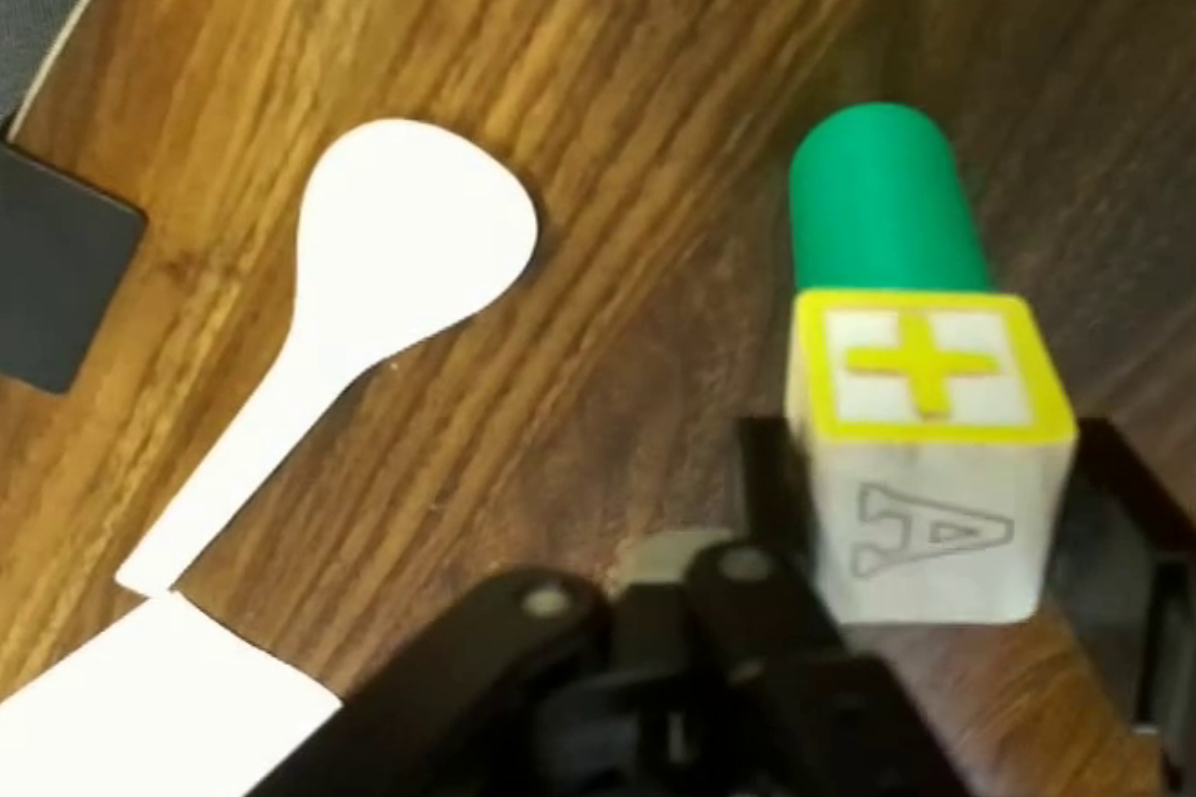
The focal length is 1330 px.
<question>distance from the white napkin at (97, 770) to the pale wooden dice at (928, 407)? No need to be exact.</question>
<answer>27 cm.</answer>
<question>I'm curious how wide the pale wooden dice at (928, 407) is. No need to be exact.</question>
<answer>3 cm.</answer>
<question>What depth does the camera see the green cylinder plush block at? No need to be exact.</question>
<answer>19 cm.</answer>
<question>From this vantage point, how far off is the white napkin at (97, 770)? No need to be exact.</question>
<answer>34 cm.</answer>
